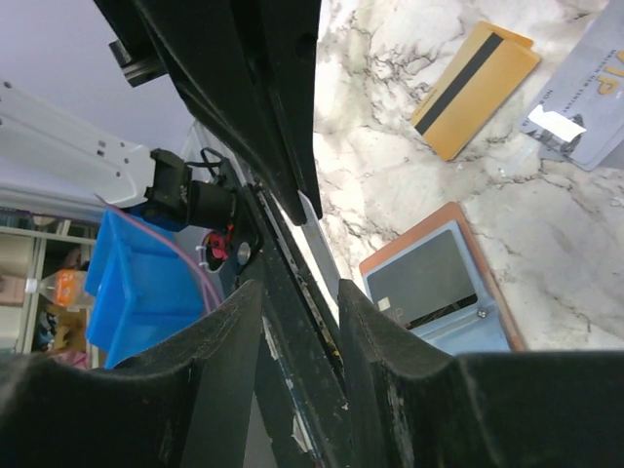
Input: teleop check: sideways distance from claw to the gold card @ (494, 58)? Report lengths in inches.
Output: right by 5.3
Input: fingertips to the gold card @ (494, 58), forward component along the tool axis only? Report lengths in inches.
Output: 7.4
